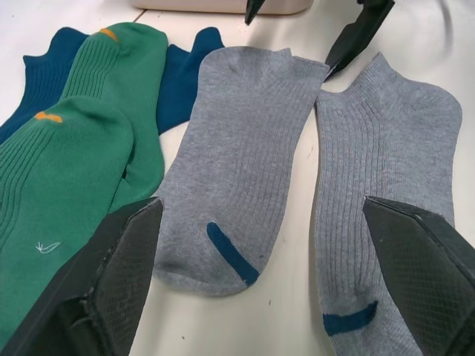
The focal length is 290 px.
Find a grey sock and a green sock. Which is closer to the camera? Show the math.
Grey sock: pixel (223, 189), depth ≈ 18.5 cm
Green sock: pixel (119, 62), depth ≈ 26.3 cm
Compare the depths: 18.5 < 26.3
Closer to the camera: grey sock
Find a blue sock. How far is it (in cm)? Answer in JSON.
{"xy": [179, 87], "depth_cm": 24.3}
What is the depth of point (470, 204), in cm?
16.3
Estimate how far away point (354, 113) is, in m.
0.21
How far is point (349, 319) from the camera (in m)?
0.13
